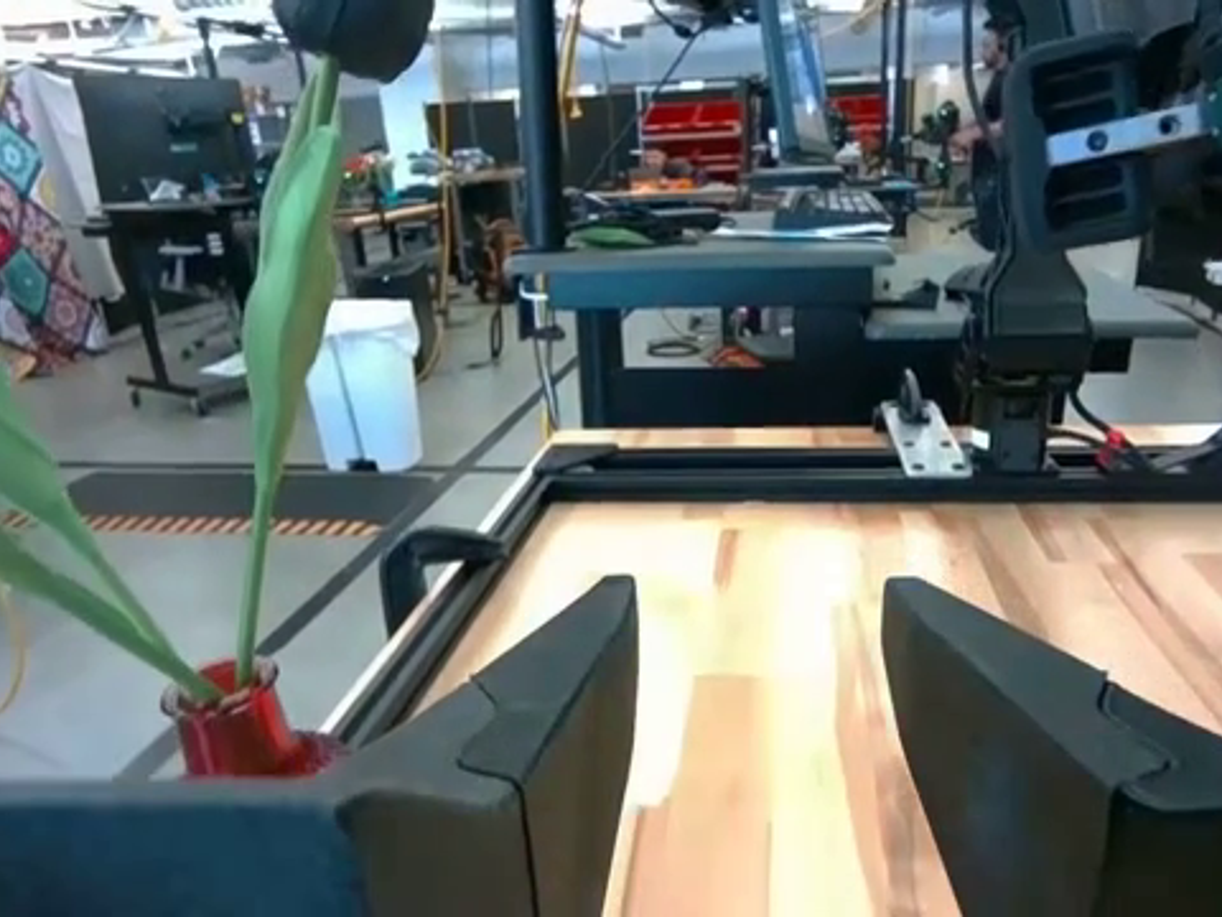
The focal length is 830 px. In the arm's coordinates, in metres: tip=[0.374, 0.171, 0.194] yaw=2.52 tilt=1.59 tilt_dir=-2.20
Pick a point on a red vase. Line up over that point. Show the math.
Red vase: pixel (250, 729)
Where the gripper would land: below the image
Offset right in the image ≈ -0.141 m
Offset up in the image ≈ 0.097 m
Image right, in the arm's axes = (cos(yaw), sin(yaw)) = (cos(2.52), sin(2.52)) = (-0.813, 0.582)
Image up, in the arm's axes = (-sin(yaw), cos(yaw)) = (-0.582, -0.813)
Move = offset right × image right + offset up × image up = -0.141 × (-0.813, 0.582) + 0.097 × (-0.582, -0.813) = (0.058, -0.161) m
Target = tip + move = (0.374, 0.171) + (0.058, -0.161) = (0.432, 0.010) m
Distance to move = √(0.058² + (-0.161)²) = 0.171 m
Lined up to begin with (within 0.02 m)? 0.171 ≥ 0.02, so no
